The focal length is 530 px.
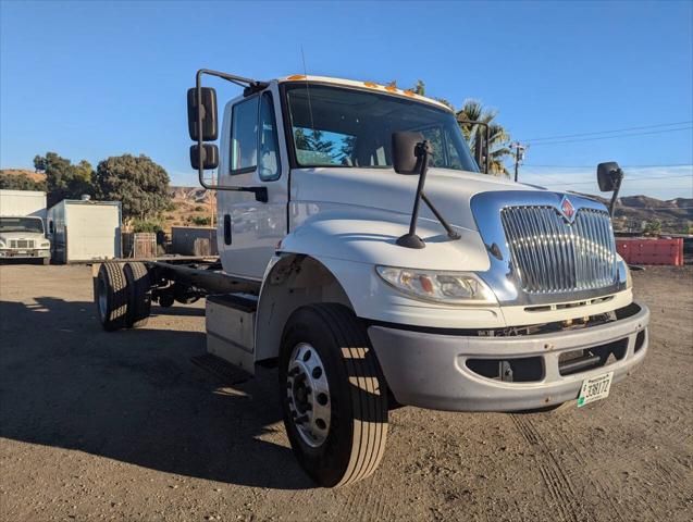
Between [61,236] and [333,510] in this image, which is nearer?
[333,510]

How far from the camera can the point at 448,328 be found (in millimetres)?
2623

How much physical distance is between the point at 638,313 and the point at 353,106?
2669 mm

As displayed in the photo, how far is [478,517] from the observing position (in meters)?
2.93

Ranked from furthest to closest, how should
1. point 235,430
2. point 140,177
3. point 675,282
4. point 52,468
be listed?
point 140,177, point 675,282, point 235,430, point 52,468

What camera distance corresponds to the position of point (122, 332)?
25.2 feet

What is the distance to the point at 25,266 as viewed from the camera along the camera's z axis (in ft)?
68.4

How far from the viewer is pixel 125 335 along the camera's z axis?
7441 millimetres

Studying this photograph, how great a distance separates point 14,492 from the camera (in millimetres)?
3135

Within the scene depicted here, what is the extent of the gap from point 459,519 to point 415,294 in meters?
1.30

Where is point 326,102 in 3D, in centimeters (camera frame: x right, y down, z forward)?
(-16, -130, 434)

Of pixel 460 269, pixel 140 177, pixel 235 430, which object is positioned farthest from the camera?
pixel 140 177

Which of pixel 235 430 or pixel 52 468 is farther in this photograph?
pixel 235 430

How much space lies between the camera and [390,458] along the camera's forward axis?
3.62m

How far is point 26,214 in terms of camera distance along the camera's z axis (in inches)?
1043

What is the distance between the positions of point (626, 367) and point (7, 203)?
94.7 ft

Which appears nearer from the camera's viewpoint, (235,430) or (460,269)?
(460,269)

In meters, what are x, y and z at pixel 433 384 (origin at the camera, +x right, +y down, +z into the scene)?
(0.43, 0.62, 2.63)

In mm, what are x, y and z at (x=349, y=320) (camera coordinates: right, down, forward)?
(19, 338, 3008)

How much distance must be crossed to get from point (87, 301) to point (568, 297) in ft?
33.9

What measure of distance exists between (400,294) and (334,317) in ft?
1.68

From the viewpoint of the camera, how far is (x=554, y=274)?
3.01 metres

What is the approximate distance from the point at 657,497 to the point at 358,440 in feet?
6.11
